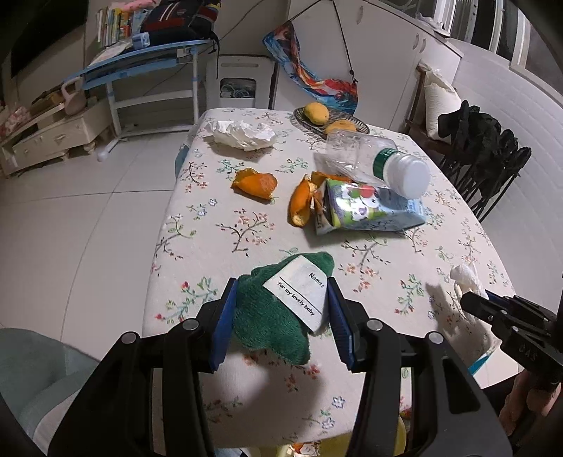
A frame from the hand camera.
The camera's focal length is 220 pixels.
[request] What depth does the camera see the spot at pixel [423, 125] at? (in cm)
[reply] I'd say 105.8 cm.
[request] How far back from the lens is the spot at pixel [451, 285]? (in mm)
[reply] It's roughly 187 mm from the lens.
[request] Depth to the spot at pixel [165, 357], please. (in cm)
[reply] Close to 5.6 cm.
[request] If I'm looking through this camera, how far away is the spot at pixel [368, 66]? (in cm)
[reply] The depth is 88.9 cm.
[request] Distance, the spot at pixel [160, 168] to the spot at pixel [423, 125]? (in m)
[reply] I'd say 1.557 m.
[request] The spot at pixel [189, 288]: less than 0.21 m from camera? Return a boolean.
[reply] true
